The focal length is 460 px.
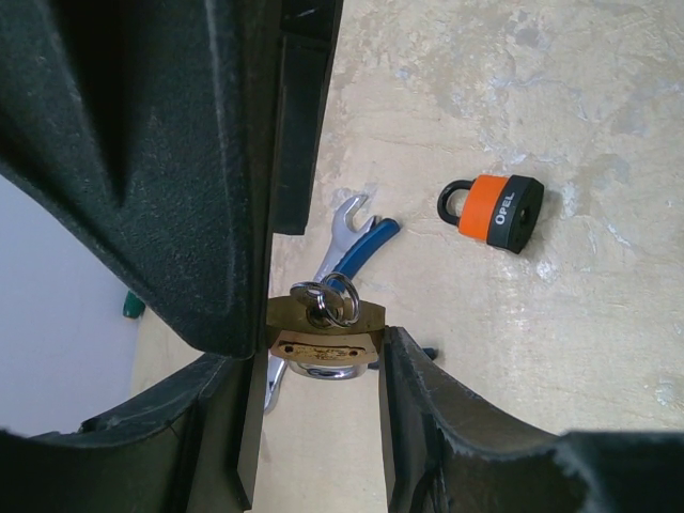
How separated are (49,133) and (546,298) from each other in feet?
0.869

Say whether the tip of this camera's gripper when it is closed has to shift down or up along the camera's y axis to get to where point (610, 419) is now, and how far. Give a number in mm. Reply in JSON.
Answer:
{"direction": "down", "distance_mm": 58}

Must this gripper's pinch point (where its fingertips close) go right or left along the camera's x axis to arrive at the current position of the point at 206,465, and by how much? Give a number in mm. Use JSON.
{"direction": "left", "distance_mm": 18}

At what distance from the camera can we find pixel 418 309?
13.09 inches

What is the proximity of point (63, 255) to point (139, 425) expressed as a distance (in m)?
0.669

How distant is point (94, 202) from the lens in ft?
0.235

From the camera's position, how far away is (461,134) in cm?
34.1

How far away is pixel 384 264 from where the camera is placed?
36.5 centimetres

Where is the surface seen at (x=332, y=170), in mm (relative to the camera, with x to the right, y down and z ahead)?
(-9, -82, 438)

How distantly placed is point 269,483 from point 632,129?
38.5cm

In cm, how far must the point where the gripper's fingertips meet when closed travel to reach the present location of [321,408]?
25.1

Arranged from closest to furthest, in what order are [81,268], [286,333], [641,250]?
[286,333], [641,250], [81,268]

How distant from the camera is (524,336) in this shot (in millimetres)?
274

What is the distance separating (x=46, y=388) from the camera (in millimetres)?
593

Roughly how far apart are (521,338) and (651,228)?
0.304 feet

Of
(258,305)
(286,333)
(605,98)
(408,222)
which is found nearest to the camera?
(258,305)

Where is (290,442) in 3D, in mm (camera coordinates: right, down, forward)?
(-45, 161, 395)

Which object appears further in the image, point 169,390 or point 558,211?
point 558,211

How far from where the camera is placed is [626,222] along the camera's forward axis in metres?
0.248

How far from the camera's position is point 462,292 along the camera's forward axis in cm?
31.0

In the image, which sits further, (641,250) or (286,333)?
(641,250)

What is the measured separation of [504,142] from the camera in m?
0.312

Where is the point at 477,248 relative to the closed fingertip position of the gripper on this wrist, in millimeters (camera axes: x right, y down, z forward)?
(97, -31, 161)

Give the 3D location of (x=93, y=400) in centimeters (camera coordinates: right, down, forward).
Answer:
(-34.1, 19.7, 62.8)

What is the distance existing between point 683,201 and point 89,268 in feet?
2.251

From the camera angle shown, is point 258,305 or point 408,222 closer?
point 258,305

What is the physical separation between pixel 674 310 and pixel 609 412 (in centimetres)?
6.1
